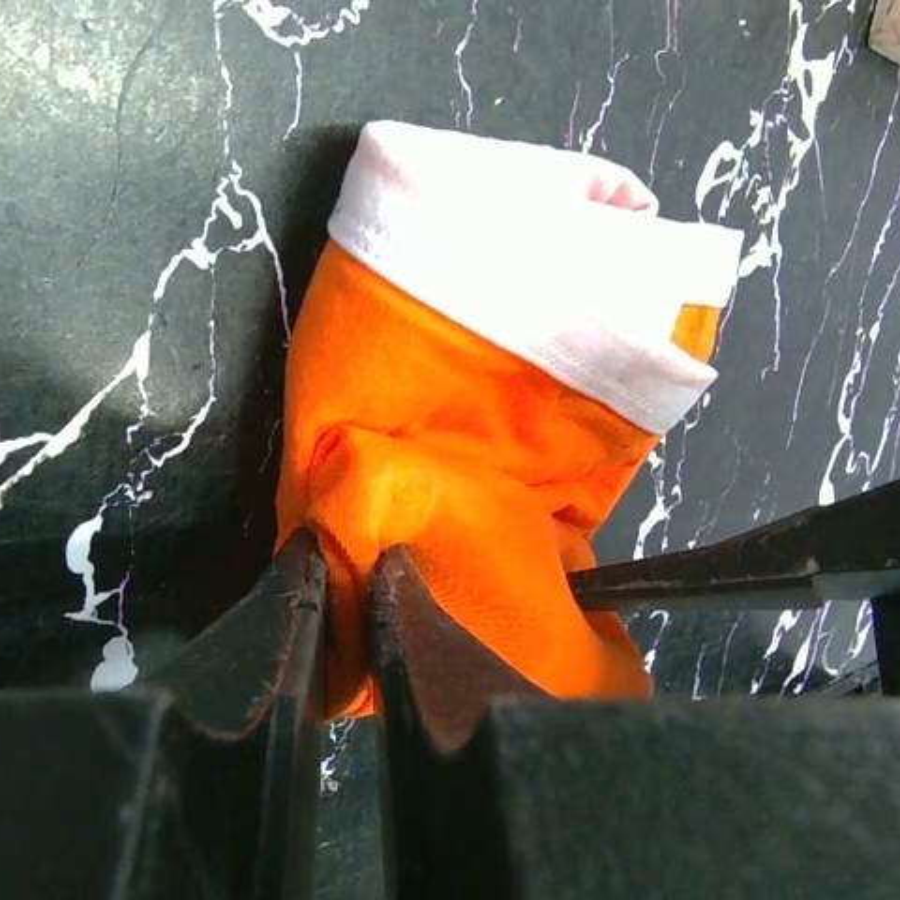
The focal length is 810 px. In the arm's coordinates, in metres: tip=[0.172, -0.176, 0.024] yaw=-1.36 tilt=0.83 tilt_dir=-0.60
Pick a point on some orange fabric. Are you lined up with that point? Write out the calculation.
Orange fabric: pixel (460, 460)
Going straight down, the gripper lands at: (299, 526)
Gap right in the picture ~ 0.021 m
Gap up in the picture ~ 0.016 m
Picture right, in the arm's axes = (cos(yaw), sin(yaw)) = (cos(-1.36), sin(-1.36)) = (0.209, -0.978)
Picture up, in the arm's axes = (-sin(yaw), cos(yaw)) = (0.978, 0.209)
Move = gap right * picture right + gap up * picture up = 0.021 * (0.209, -0.978) + 0.016 * (0.978, 0.209) = (0.020, -0.017) m
New position = tip + move = (0.172, -0.176) + (0.020, -0.017) = (0.192, -0.193) m
Distance to move = sqrt(0.020**2 + (-0.017)**2) = 0.026 m
Lined up (within 0.02 m)? 0.026 >= 0.02, so no
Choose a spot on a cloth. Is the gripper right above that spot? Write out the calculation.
Cloth: pixel (505, 336)
Going straight down, the gripper lands at: (299, 526)
Gap right in the picture ~ 0.026 m
Gap up in the picture ~ 0.038 m
Picture right, in the arm's axes = (cos(yaw), sin(yaw)) = (cos(-1.36), sin(-1.36)) = (0.209, -0.978)
Picture up, in the arm's axes = (-sin(yaw), cos(yaw)) = (0.978, 0.209)
Move = gap right * picture right + gap up * picture up = 0.026 * (0.209, -0.978) + 0.038 * (0.978, 0.209) = (0.043, -0.017) m
New position = tip + move = (0.172, -0.176) + (0.043, -0.017) = (0.215, -0.193) m
Distance to move = sqrt(0.043**2 + (-0.017)**2) = 0.046 m
Lined up (within 0.02 m)? 0.046 >= 0.02, so no
